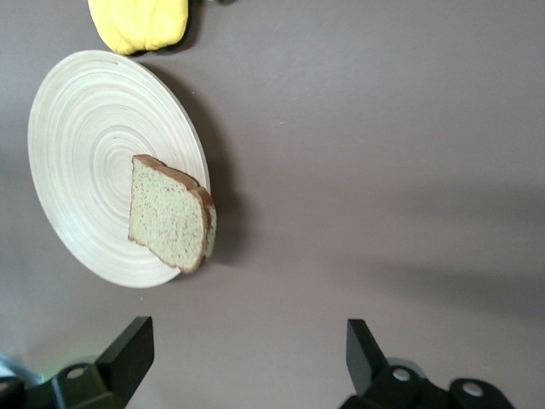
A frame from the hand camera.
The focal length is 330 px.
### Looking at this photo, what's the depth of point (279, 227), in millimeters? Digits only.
380

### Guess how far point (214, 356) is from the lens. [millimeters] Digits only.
468

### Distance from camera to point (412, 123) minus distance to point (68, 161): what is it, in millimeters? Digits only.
-167

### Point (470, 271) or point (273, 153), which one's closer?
point (470, 271)

